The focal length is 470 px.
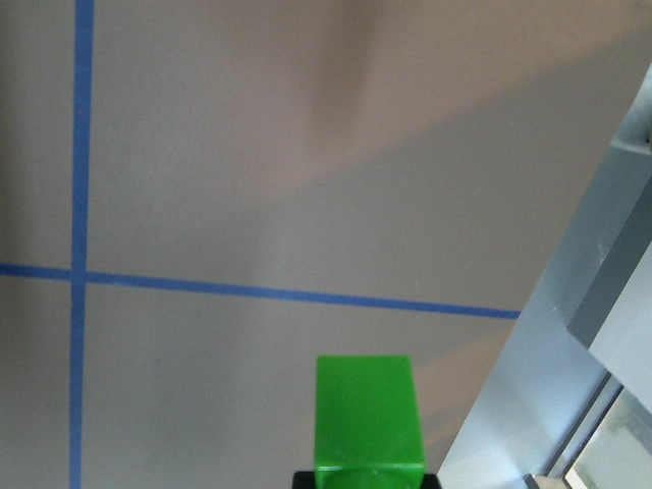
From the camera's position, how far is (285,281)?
0.40 metres

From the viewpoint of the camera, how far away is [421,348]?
1.552 ft

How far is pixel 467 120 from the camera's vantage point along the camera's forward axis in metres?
0.37

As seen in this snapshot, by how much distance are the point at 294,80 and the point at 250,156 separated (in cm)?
6.2

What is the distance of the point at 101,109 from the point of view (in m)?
0.31

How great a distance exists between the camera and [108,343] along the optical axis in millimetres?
390

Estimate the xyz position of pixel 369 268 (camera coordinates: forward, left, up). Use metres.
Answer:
(0.412, -0.037, -0.022)

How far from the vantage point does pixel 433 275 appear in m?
0.43

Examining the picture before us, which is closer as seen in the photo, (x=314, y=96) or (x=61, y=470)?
(x=314, y=96)

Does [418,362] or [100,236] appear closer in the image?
[100,236]

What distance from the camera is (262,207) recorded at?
363 mm

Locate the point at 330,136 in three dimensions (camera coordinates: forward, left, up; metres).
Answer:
(0.349, -0.002, 0.079)

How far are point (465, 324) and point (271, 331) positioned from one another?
0.19 meters

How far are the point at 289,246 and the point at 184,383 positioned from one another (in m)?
0.17

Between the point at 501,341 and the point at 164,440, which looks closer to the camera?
the point at 164,440

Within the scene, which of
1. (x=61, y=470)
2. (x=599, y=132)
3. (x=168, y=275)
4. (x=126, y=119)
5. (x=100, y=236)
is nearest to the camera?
(x=126, y=119)

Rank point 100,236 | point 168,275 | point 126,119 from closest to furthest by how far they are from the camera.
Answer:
point 126,119, point 100,236, point 168,275

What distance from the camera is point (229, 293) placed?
393 mm

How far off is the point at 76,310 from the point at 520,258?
38.8 centimetres

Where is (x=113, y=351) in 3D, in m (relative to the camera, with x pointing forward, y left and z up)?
(0.395, 0.179, -0.091)

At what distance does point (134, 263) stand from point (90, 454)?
8.39 inches

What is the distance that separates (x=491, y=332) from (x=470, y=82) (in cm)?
25.7

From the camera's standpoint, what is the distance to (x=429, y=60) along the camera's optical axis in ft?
1.11
